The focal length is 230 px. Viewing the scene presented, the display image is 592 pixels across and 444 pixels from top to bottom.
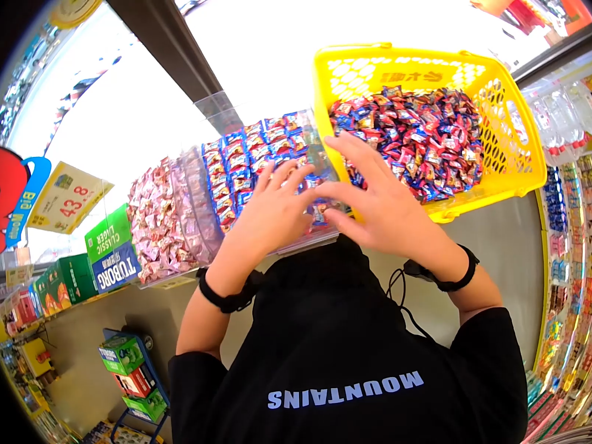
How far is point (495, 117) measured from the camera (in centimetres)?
34.5

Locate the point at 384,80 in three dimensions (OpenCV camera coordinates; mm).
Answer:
(167, -288, 364)

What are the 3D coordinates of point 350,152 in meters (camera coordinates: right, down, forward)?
(0.055, -0.071, 0.220)

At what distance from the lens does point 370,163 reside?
0.216 m

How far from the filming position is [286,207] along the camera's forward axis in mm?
299

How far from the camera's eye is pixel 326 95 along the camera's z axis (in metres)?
0.397

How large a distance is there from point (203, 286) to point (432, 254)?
30.1cm

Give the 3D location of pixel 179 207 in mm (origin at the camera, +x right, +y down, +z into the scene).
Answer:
(-257, -34, 450)

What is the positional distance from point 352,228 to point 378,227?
38 mm

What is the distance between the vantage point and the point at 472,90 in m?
0.372

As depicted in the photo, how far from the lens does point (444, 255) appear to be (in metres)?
0.233

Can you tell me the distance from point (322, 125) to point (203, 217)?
31.2 cm

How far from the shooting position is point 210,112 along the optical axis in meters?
0.477

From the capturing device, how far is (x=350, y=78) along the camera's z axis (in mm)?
355

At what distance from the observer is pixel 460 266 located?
9.50 inches
